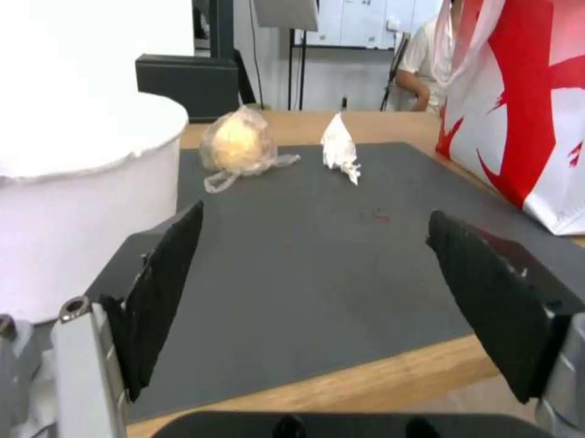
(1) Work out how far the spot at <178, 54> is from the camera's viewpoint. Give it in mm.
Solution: 704 mm
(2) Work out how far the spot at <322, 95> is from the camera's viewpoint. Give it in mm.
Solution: 3640 mm
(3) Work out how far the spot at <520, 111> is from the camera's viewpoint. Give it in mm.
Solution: 370 mm
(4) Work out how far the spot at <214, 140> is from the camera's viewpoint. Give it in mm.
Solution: 423 mm
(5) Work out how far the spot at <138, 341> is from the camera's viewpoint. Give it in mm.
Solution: 81 mm
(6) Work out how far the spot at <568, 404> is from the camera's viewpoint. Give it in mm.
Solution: 67 mm
